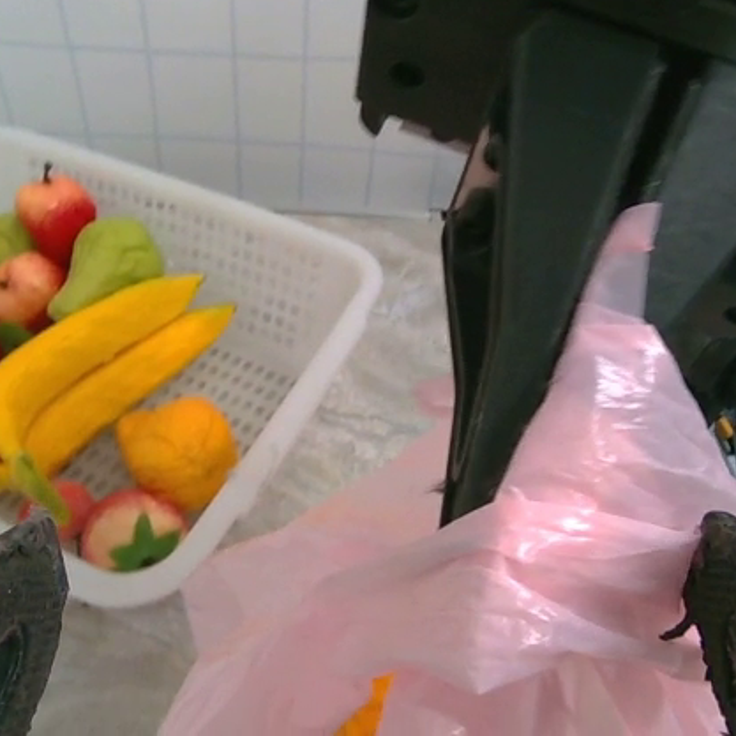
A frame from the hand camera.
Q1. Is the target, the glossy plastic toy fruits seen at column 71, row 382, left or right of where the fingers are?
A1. The glossy plastic toy fruits seen at column 71, row 382? left.

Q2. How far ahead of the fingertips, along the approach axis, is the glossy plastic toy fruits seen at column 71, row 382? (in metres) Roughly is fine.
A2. About 0.29m along the axis.

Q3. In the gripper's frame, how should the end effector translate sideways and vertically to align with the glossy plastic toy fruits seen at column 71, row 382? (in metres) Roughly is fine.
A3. Move the gripper 0.18m to the left and 0.16m down.

